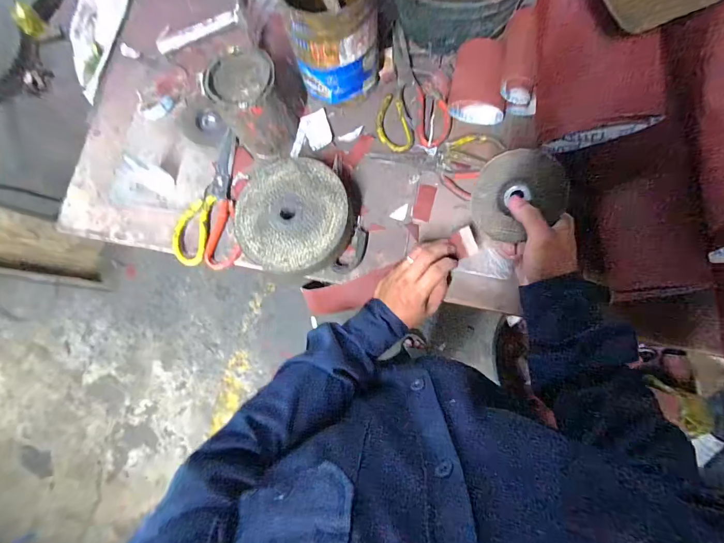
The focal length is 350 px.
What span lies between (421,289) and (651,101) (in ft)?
1.132

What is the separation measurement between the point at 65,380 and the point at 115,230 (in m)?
1.333

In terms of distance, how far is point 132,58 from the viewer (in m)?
0.612

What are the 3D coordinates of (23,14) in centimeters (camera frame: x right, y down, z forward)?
(-178.8, -135.7, 183.0)

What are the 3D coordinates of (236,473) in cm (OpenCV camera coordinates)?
(-10.5, 16.9, 28.9)

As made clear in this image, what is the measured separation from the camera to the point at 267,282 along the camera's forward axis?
1446 millimetres

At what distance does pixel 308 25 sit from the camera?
424 millimetres

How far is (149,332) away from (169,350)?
0.120 metres

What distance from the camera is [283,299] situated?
1.450 meters

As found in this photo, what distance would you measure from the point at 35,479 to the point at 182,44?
2013 millimetres

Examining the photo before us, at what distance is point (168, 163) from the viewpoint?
0.559 meters

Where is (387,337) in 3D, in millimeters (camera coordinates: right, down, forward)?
(33, 86, 453)

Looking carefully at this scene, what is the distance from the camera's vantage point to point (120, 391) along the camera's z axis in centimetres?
146.1

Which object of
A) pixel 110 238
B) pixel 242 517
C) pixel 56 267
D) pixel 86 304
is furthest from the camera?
pixel 86 304

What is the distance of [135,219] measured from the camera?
0.561 metres

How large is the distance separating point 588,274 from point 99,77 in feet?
3.048

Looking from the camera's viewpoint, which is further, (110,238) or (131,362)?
(131,362)

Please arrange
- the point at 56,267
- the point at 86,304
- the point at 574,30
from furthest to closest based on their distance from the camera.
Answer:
the point at 86,304, the point at 56,267, the point at 574,30

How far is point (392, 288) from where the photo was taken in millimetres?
461

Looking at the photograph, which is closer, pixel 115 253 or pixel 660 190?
pixel 660 190

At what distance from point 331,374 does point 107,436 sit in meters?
1.567

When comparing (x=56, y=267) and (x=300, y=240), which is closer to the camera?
(x=300, y=240)

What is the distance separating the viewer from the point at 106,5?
2.597 ft
